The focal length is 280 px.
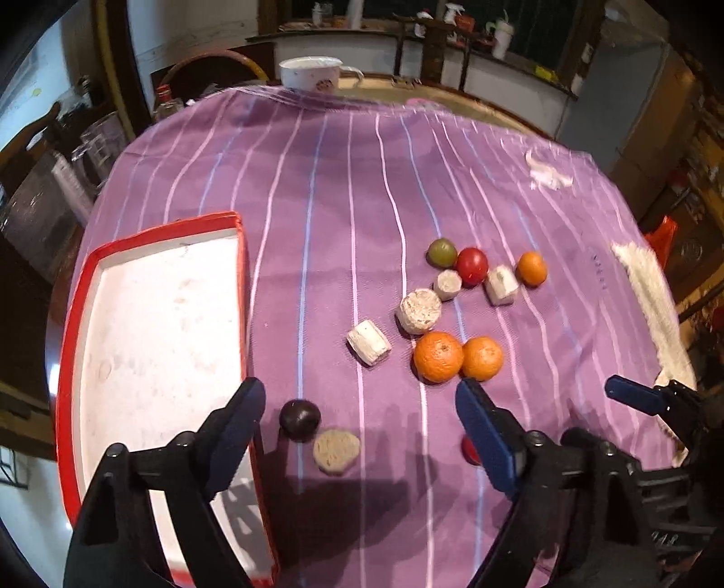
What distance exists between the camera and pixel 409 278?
9.39 inches

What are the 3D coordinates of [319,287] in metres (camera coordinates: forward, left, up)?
(0.226, 0.033, 0.014)

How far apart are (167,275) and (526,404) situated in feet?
1.124

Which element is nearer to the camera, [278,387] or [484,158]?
[278,387]

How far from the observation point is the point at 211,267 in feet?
0.747

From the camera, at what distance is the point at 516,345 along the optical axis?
0.701ft

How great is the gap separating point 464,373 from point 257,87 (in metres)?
0.466

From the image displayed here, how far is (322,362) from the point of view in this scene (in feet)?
0.645

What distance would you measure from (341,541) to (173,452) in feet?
0.469

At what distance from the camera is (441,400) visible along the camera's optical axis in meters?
0.190

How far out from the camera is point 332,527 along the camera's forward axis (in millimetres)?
140

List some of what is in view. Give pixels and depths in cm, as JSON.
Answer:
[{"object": "dark plum", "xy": [299, 419], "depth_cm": 16.0}, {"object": "red fruit", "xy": [472, 266], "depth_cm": 22.5}, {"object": "white mug", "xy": [312, 73], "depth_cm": 30.9}, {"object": "green fruit", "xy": [442, 253], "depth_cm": 23.6}, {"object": "chunk", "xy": [336, 451], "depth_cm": 14.1}, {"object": "red-rimmed white tray", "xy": [153, 326], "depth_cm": 19.5}]

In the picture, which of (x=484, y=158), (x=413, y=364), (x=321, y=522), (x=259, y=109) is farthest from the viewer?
(x=484, y=158)

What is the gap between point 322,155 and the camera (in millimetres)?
320

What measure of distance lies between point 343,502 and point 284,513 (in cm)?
4.0

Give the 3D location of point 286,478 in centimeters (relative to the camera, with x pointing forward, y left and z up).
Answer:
(15.4, 4.9, -11.6)

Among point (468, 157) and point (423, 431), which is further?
point (468, 157)

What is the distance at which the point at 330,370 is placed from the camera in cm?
19.4
